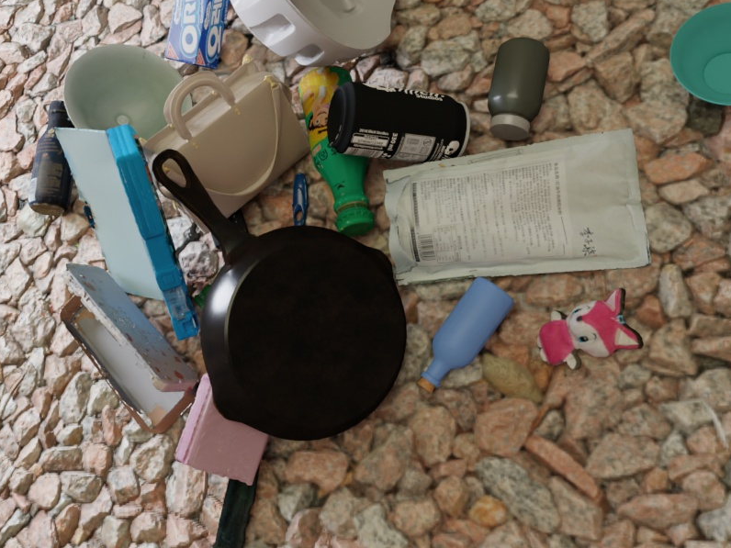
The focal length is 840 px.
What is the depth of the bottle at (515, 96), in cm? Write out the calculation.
Opposite edges: (526, 37), (505, 141)
Physical span ~ 12.1 cm
Span in pixels = sqrt((526 - 505)**2 + (141 - 37)**2) = 106 px
Depth = focal length * physical span / span in pixels = 840 * 12.1 / 106 = 95.9 cm
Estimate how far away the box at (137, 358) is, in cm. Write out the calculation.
Opposite edges: (66, 265), (188, 406)
Physical span ~ 22.5 cm
Span in pixels = sqrt((188 - 66)**2 + (406 - 265)**2) = 186 px
Depth = focal length * physical span / span in pixels = 840 * 22.5 / 186 = 101.6 cm
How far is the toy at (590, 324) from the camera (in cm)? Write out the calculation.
Opposite edges: (541, 358), (631, 327)
Physical span ~ 9.6 cm
Span in pixels = sqrt((631 - 541)**2 + (358 - 327)**2) = 95 px
Depth = focal length * physical span / span in pixels = 840 * 9.6 / 95 = 84.9 cm
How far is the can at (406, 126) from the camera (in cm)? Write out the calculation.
Opposite edges: (327, 115), (469, 135)
Physical span ~ 16.1 cm
Span in pixels = sqrt((469 - 327)**2 + (135 - 115)**2) = 143 px
Depth = focal length * physical span / span in pixels = 840 * 16.1 / 143 = 94.6 cm
